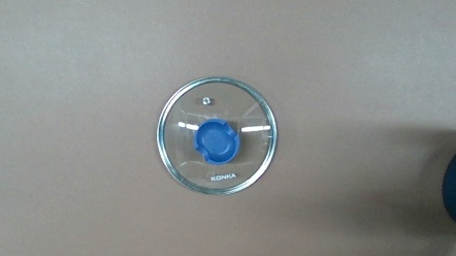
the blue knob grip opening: 6.0 centimeters
